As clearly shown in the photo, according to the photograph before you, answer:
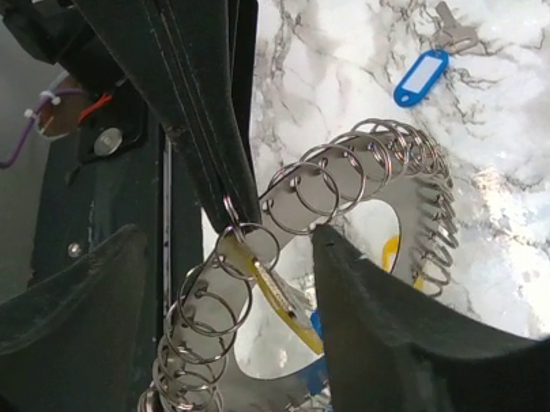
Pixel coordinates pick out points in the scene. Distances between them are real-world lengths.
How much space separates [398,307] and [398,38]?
0.344m

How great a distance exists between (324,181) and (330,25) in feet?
0.978

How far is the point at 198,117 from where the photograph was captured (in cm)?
13.2

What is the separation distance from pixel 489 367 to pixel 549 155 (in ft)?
0.986

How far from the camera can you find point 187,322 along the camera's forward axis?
16.3cm

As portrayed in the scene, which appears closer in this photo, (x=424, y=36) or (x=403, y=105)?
(x=403, y=105)

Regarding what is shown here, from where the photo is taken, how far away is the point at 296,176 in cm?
16.5

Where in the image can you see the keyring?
[354,177]

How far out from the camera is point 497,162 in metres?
0.319

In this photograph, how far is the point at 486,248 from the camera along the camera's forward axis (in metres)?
0.299

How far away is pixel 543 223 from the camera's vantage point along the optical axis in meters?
0.293

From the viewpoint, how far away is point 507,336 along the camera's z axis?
0.076 metres

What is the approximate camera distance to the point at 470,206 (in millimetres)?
313

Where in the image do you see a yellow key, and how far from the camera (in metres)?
(289,297), 0.164 metres

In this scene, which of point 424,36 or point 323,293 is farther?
point 424,36

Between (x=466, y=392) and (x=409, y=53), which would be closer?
(x=466, y=392)

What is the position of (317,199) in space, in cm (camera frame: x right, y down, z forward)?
(1.3, -0.2, 16.9)

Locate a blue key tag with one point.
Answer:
(419,76)

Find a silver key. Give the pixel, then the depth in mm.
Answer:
[449,22], 381 mm

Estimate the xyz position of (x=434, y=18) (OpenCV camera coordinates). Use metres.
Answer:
(0.118, -0.138, 0.389)

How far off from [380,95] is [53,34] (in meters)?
0.264
